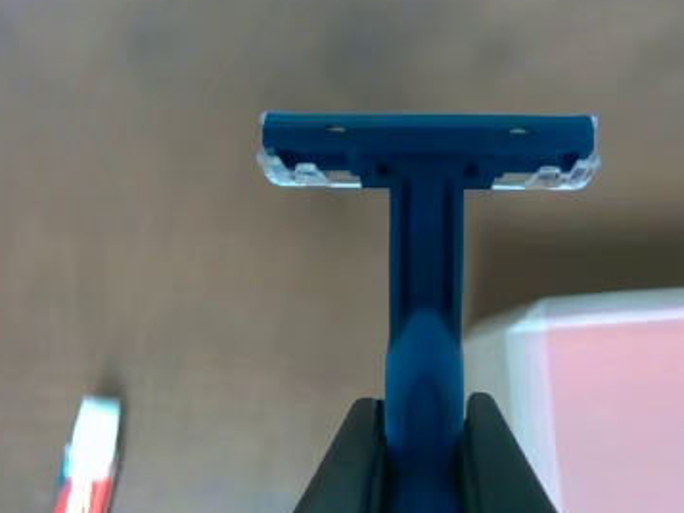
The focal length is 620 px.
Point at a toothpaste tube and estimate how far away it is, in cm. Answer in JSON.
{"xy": [89, 468], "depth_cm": 27.7}
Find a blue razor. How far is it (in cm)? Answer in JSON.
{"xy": [426, 157], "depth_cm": 8.3}
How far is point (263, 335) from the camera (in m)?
0.32
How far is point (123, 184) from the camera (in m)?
0.33
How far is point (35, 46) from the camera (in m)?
0.34
